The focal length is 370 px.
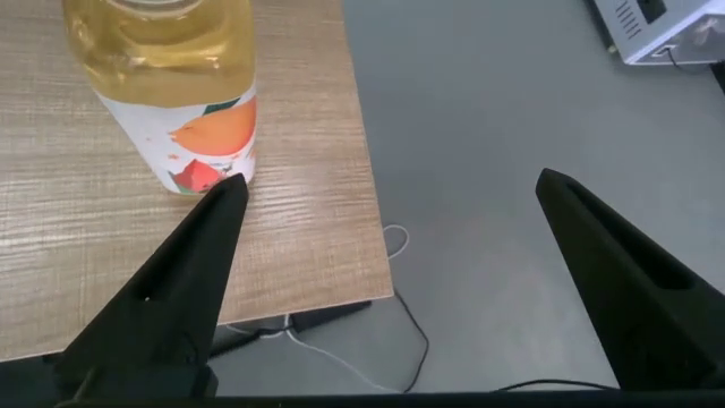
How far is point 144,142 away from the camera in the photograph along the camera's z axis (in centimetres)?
17.5

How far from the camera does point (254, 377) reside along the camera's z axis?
89.3cm

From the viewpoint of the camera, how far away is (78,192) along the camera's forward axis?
23.4cm

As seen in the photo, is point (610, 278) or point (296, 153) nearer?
point (610, 278)

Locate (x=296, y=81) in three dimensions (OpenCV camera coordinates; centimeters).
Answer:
(-5.4, -10.0, 30.4)

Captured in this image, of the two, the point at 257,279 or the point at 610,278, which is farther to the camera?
the point at 257,279

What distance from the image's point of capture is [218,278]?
0.10m

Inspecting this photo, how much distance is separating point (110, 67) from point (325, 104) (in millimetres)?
193

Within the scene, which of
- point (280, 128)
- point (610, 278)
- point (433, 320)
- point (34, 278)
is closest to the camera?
point (610, 278)

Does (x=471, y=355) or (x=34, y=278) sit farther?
(x=471, y=355)

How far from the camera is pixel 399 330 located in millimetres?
1025

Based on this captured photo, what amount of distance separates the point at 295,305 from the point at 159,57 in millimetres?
179

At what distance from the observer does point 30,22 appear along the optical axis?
25.3cm

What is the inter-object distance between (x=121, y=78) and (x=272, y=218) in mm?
149

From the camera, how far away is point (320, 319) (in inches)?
38.08

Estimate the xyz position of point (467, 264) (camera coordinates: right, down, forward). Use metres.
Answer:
(0.326, 0.193, 1.133)

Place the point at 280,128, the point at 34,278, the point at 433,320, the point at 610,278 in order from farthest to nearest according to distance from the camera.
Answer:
the point at 433,320, the point at 280,128, the point at 34,278, the point at 610,278

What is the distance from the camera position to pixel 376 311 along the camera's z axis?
1017mm

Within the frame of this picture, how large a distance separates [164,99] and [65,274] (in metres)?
0.15

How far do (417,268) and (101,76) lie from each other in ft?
3.33

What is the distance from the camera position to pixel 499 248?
1182 millimetres

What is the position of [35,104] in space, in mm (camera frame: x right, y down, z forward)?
(-214, -64, 240)

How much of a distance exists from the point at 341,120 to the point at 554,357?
1.19 m
